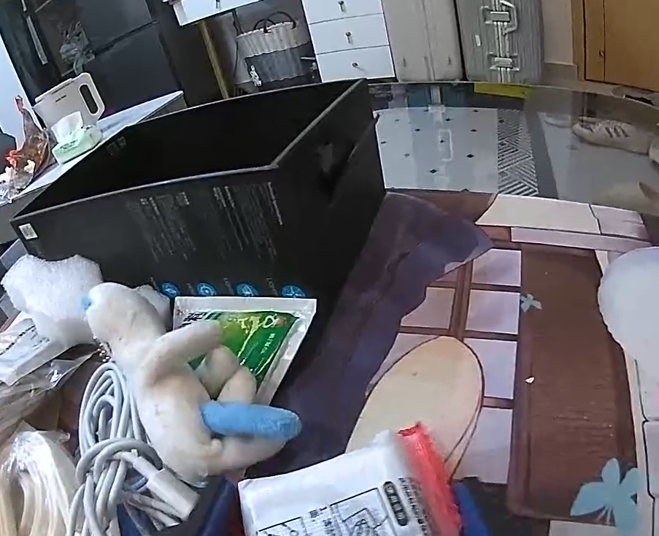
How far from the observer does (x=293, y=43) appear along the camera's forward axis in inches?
78.32

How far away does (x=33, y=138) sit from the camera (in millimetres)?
1183

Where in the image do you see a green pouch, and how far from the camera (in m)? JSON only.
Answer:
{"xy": [257, 333], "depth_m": 0.173}

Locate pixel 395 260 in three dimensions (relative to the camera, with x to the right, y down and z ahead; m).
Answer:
(0.032, -0.004, 0.217)

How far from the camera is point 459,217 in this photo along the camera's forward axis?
0.24m

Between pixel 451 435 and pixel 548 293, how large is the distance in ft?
0.28

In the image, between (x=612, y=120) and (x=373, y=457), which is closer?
(x=373, y=457)

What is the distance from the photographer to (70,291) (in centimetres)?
18.8

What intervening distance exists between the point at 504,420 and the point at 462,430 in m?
0.01

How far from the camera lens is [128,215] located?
0.18 meters

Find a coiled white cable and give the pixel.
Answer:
(112, 457)

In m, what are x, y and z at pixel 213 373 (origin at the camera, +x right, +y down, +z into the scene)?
(-0.038, 0.033, 0.141)

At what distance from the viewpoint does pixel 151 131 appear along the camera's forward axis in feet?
0.95

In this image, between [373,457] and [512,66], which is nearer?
[373,457]

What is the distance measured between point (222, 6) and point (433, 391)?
226.5 centimetres

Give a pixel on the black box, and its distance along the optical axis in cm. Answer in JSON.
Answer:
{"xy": [214, 216], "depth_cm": 16.7}

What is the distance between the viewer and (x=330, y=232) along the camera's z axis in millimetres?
190

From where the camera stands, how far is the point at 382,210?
0.26 meters

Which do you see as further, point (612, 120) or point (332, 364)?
point (612, 120)

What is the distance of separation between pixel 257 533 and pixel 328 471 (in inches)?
0.94
